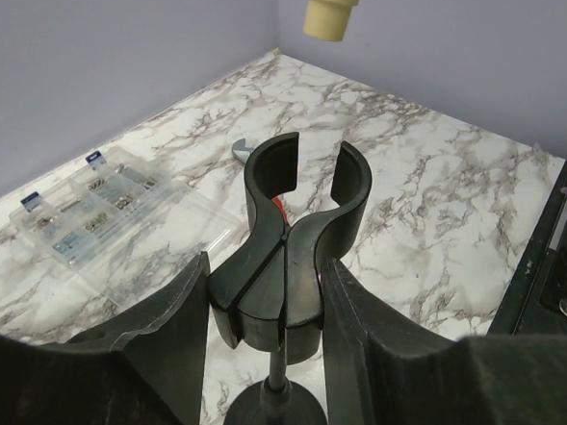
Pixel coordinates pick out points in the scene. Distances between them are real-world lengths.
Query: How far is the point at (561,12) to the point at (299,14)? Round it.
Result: 21 inches
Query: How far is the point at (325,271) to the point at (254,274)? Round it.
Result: 1 inch
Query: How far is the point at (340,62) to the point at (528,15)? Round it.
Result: 16 inches
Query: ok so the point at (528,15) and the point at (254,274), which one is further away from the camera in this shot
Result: the point at (528,15)
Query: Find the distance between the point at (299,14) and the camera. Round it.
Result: 36 inches
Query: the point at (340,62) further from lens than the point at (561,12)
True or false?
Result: true
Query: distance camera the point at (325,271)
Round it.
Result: 5 inches
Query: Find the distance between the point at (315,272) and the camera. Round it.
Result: 5 inches
